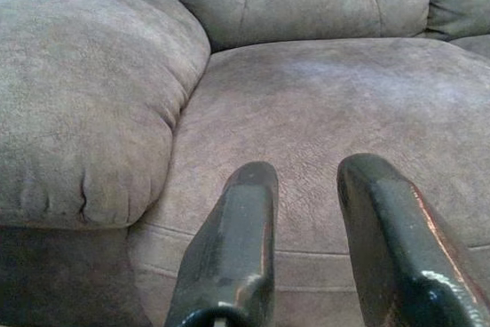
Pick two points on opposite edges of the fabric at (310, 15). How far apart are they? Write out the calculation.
Real span ≈ 45.3 cm
Edge pixels: (195, 15), (426, 15)
Span in pixels = 426 − 195 = 231 px
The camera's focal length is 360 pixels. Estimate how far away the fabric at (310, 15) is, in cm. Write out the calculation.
Depth = focal length × real span ÷ span in pixels = 360 × 45.3 ÷ 231 = 70.6 cm
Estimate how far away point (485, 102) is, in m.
0.418
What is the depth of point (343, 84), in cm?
45.7
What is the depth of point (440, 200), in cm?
33.9
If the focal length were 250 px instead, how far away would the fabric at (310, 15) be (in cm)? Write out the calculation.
Depth = focal length × real span ÷ span in pixels = 250 × 45.3 ÷ 231 = 49.0 cm
